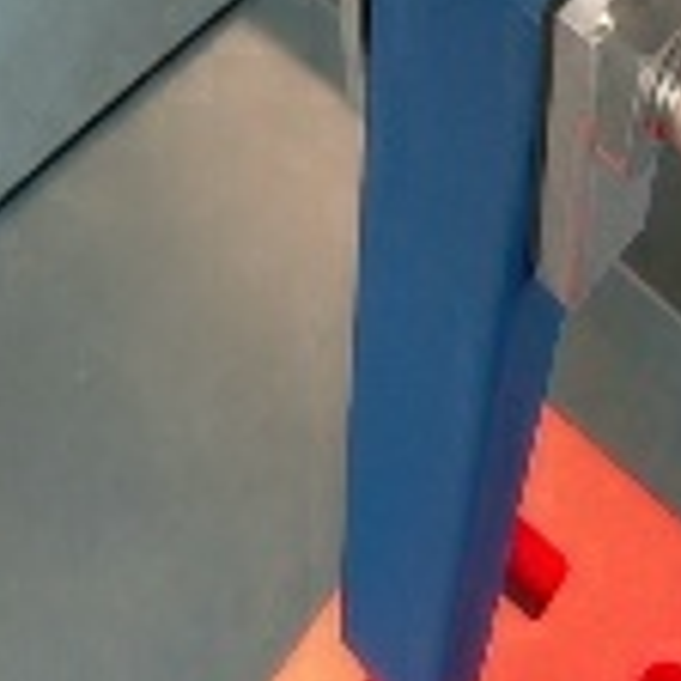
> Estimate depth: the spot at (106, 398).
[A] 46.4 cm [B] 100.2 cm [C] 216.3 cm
A
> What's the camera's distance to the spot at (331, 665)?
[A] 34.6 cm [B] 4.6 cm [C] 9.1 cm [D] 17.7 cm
A
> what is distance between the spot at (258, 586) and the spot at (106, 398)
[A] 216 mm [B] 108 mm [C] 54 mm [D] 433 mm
B
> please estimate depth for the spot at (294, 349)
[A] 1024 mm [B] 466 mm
B
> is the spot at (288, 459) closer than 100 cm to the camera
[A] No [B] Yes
B
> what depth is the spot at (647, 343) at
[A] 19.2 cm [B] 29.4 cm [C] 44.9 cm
C
